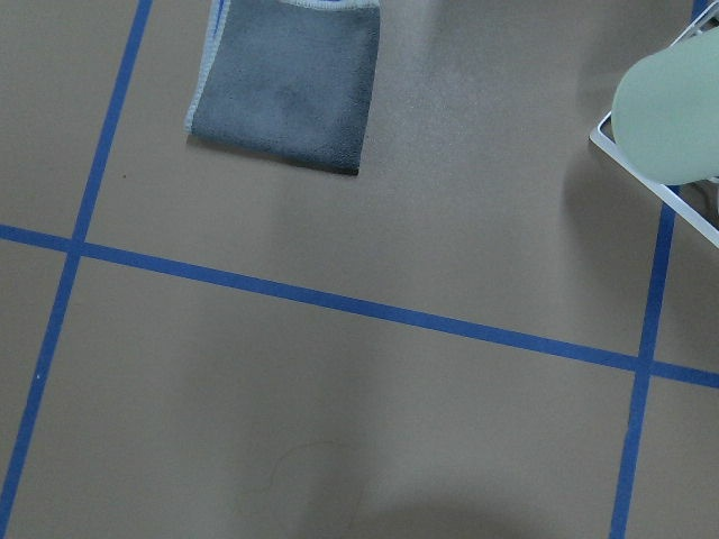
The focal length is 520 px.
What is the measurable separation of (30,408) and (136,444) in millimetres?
78

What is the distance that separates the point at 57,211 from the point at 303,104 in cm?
19.1

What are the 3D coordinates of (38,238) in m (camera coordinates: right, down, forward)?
(-0.228, -0.021, 0.368)

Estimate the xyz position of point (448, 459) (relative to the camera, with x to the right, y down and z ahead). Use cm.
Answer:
(5.8, 12.7, 34.3)

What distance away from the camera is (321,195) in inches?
14.31

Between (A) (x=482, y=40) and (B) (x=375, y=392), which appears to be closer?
(B) (x=375, y=392)

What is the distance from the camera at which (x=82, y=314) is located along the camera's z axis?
361 millimetres

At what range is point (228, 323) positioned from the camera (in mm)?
357

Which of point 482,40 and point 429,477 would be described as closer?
point 429,477

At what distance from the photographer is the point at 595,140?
358 mm

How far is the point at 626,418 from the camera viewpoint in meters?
0.341

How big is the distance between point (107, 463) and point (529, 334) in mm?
298

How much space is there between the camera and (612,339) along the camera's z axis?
347mm

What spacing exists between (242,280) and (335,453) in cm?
13.3

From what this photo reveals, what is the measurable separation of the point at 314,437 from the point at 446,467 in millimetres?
90

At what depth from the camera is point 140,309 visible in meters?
0.360

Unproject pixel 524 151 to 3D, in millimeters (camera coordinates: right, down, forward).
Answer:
(114, -81, 362)

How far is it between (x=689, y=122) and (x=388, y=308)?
0.200 meters

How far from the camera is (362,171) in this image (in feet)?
1.195

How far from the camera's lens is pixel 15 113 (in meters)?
0.378
